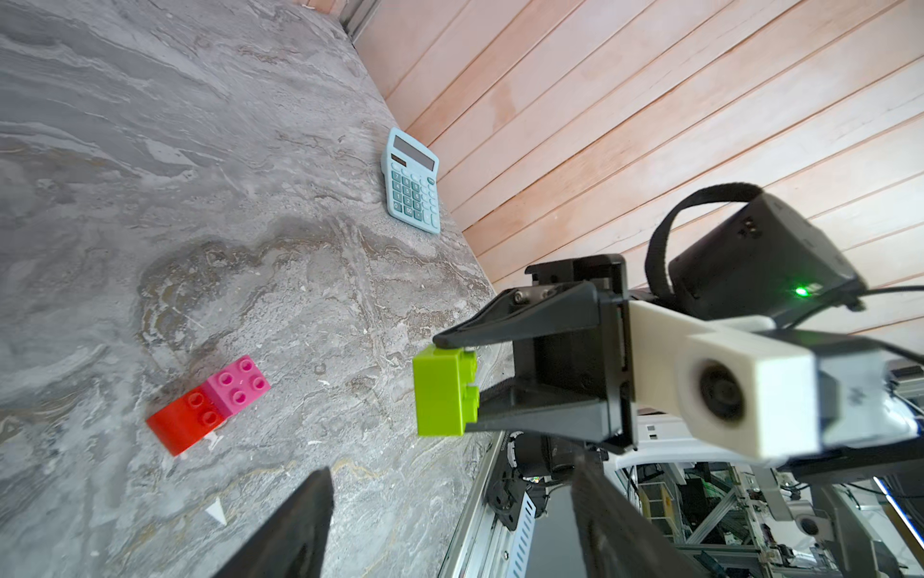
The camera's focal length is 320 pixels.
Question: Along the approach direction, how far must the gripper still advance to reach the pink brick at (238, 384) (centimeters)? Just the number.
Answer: 13

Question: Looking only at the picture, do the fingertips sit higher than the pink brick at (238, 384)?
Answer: no

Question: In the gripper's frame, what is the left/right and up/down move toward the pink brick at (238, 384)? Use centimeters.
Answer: left 16; down 8

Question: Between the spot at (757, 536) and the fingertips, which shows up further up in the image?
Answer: the fingertips

